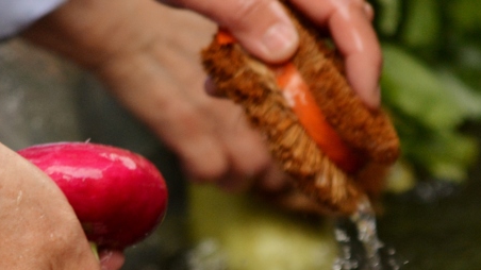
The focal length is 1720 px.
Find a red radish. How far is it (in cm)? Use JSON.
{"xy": [105, 189], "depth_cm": 69.1}
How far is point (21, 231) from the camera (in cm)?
63.8
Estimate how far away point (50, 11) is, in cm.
82.9
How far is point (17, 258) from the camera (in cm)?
64.1
